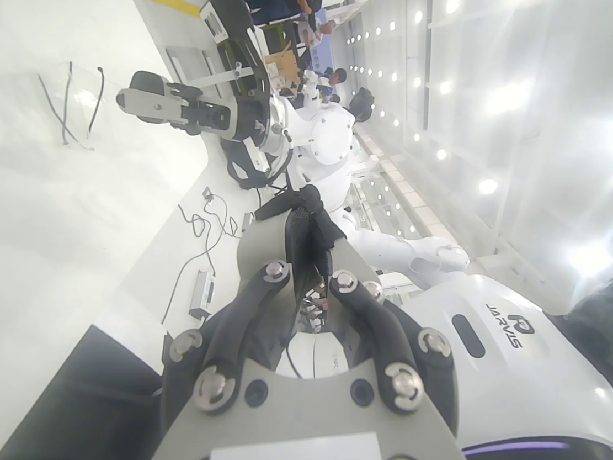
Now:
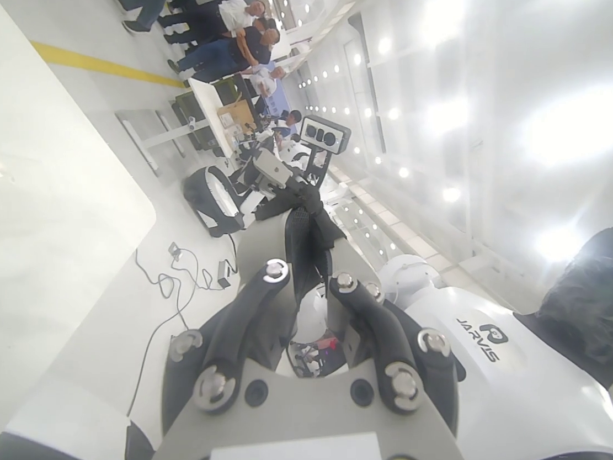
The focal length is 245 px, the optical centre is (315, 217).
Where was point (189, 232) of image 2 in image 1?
[222, 180]
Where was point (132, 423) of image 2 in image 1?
[167, 333]
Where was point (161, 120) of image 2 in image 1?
[206, 61]
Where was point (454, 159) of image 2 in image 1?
[501, 148]
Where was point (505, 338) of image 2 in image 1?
[531, 330]
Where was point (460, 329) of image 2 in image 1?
[488, 314]
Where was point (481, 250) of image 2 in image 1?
[505, 249]
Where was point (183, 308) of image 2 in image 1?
[210, 248]
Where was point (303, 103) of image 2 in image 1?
[348, 62]
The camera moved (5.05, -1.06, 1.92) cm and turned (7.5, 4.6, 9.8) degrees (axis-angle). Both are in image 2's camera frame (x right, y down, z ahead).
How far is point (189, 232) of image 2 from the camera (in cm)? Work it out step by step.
Match in image 1: (222, 180)
Lens distortion: small
Without the rotation = (222, 180) rotated by (-7.5, -4.6, -9.8) degrees = (197, 230)
Parallax in x = 197 - 189 = 8 px, too small to triangulate
Estimated depth ≈ 216.2 cm
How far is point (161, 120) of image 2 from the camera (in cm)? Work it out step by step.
Match in image 1: (206, 61)
Lens distortion: small
Without the rotation = (206, 61) rotated by (-7.5, -4.6, -9.8) degrees = (168, 119)
Parallax in x = 168 - 161 = 7 px, too small to triangulate
Estimated depth ≈ 246.9 cm
